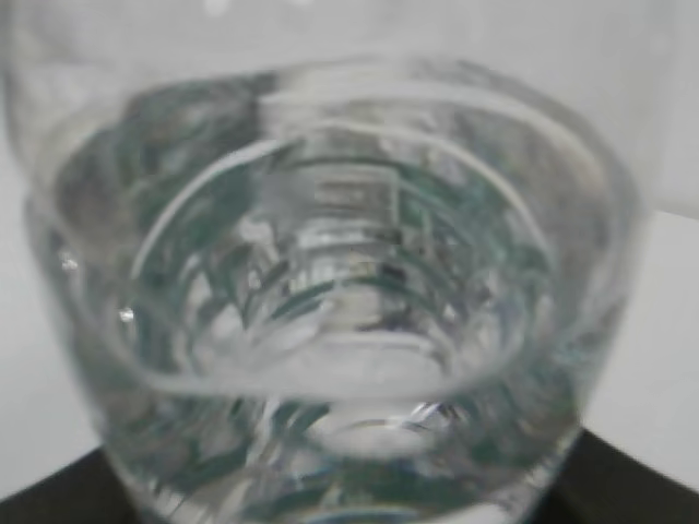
What distance is the spot at (10, 238) from the camera at? Round it.
=> about 20 in
What distance is the spot at (608, 423) from the camera at? Round it.
=> about 14 in
What distance is the spot at (630, 352) from the camera at? Round it.
=> about 15 in
